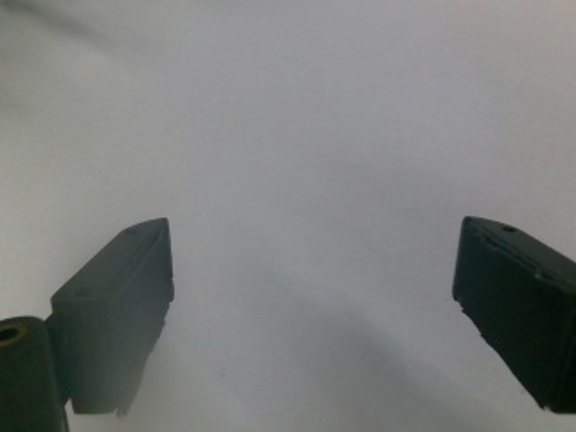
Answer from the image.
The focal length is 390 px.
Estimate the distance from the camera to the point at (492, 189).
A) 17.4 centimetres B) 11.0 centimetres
A

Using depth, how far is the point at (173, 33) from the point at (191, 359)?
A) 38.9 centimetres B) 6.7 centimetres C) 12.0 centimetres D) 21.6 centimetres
D

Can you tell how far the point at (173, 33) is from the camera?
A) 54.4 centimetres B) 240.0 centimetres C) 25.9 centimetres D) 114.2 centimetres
C

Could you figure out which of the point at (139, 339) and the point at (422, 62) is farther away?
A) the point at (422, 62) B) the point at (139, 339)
A

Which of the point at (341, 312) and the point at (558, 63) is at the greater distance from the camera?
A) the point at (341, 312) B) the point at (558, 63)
B

